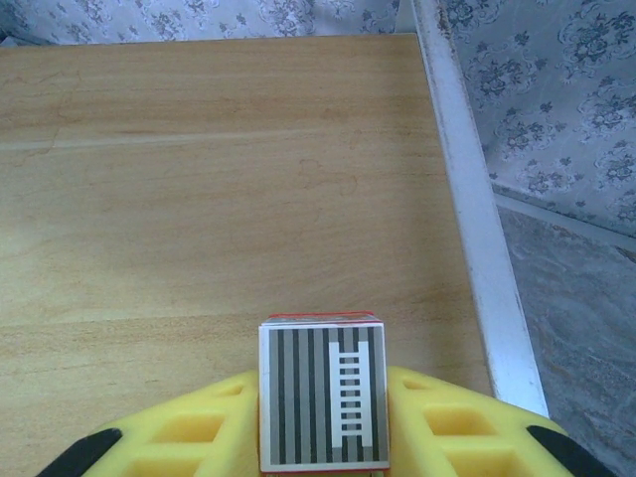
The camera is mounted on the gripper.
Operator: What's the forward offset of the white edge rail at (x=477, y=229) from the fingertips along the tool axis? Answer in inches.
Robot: Roughly 1.2 inches.
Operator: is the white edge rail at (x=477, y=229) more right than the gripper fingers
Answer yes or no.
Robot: yes
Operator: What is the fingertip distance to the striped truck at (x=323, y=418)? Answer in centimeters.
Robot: 1.8 centimeters away.
